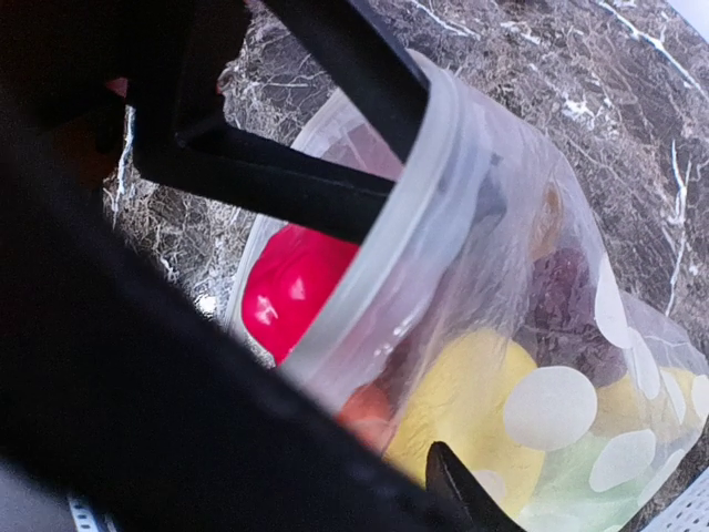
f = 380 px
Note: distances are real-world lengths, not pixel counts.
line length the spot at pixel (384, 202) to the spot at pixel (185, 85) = 4.3 centimetres
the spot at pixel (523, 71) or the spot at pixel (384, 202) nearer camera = the spot at pixel (384, 202)
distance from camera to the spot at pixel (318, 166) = 6.5 centimetres
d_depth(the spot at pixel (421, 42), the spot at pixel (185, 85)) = 25.0 centimetres
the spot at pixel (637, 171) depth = 23.0 centimetres
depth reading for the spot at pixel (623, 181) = 23.2 centimetres
